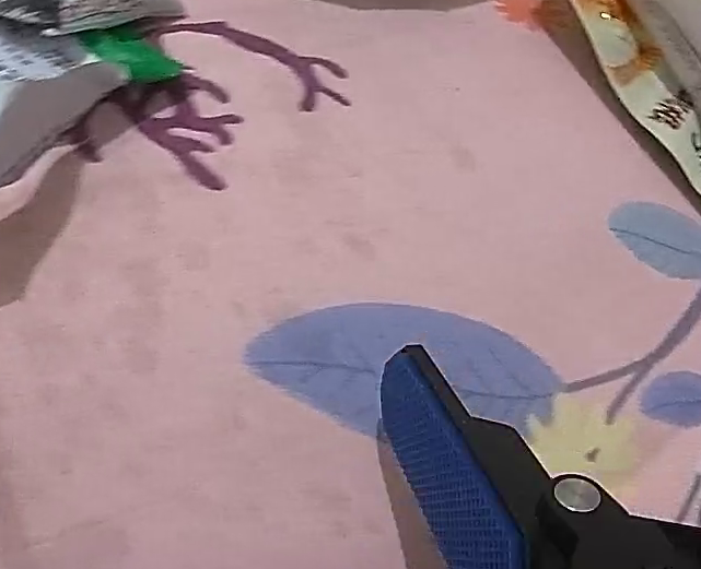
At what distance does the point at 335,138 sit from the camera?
18.0 centimetres

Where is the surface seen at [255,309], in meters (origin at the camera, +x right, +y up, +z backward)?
(-0.021, -0.006, -0.146)

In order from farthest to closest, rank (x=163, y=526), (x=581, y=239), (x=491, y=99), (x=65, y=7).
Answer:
(x=491, y=99), (x=581, y=239), (x=65, y=7), (x=163, y=526)

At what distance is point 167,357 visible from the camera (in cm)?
13.5

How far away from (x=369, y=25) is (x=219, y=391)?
0.138 m

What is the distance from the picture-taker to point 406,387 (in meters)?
0.115

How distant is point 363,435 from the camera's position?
0.137 meters

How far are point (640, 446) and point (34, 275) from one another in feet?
0.484

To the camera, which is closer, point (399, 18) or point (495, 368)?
point (495, 368)

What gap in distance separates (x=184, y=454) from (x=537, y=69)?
0.564 ft

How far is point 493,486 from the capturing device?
0.087 metres

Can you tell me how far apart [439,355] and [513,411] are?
0.071 ft

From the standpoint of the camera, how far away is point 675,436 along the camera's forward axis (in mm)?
153

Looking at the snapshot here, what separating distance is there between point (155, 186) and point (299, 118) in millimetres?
46

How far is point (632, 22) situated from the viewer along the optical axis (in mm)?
217

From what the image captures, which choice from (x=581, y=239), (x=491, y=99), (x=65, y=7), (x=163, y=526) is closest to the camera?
(x=163, y=526)

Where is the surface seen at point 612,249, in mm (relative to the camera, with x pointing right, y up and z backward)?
(75, 7, -180)

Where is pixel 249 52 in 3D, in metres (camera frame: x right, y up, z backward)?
(-0.029, 0.070, -0.193)

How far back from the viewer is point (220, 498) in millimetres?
123

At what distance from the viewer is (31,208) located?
0.146 meters

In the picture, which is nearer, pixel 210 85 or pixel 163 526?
pixel 163 526

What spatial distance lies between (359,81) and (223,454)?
119 millimetres
